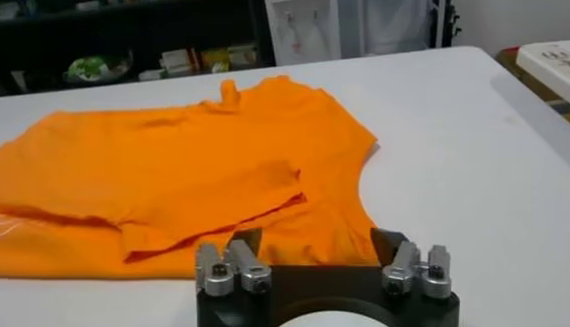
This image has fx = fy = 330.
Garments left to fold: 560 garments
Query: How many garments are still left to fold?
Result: There are 560 garments left to fold.
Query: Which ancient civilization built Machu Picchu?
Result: The Inca
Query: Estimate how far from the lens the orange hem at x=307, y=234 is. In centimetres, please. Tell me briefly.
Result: Somewhere near 26.1 cm.
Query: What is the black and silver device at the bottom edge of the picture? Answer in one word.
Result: Gripper
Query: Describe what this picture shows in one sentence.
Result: A partly folded orange shirt lies on a white table in front of a black and silver gripper, with dark shelves holding various items in the background.
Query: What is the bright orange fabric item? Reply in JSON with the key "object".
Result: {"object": "shirt"}
